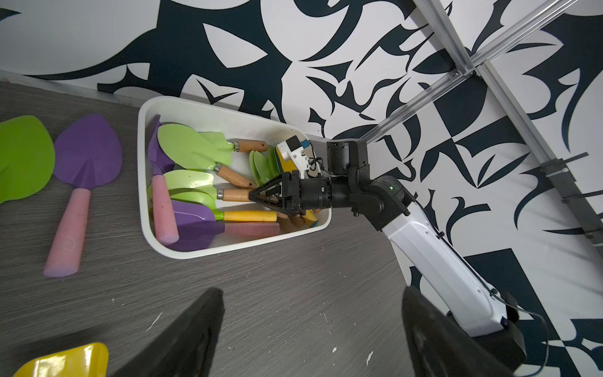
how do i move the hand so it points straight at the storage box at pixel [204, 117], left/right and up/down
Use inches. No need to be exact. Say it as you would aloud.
Left by eight inches, up by zero inches
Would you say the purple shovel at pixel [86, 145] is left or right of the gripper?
Left
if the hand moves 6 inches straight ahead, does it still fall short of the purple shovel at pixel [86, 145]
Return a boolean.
True
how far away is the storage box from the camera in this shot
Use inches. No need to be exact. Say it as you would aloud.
Sixteen inches
